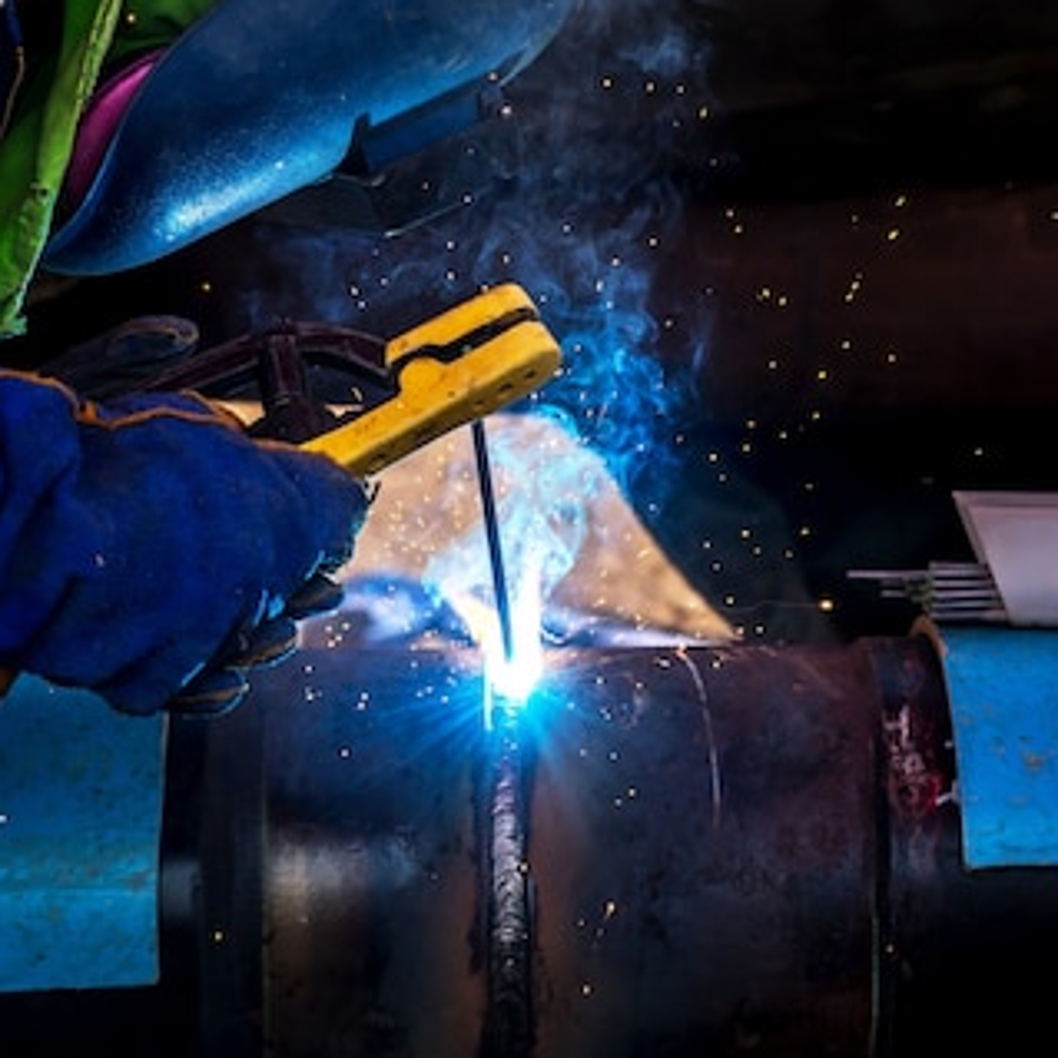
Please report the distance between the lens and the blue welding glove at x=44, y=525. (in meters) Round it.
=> 1.14
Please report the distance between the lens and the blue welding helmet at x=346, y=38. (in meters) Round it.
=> 1.30
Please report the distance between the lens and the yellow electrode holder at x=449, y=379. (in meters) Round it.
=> 1.29
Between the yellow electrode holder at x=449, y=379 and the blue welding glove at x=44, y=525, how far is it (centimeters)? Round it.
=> 23
